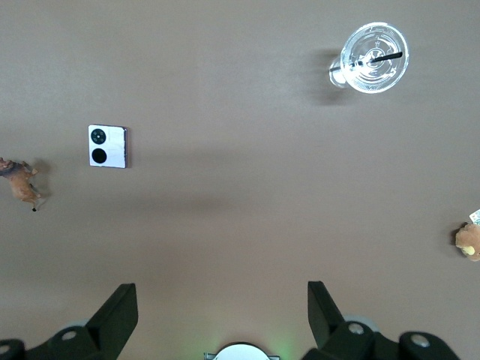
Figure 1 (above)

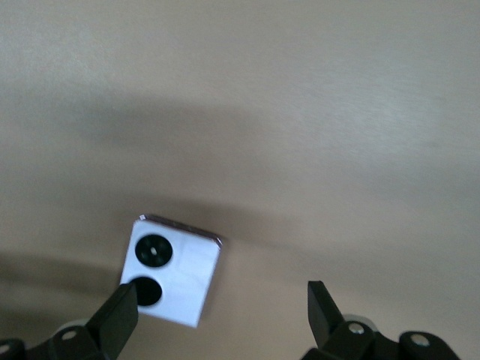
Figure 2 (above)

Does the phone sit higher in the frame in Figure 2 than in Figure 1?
No.

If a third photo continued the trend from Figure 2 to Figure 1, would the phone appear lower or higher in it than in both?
Higher.

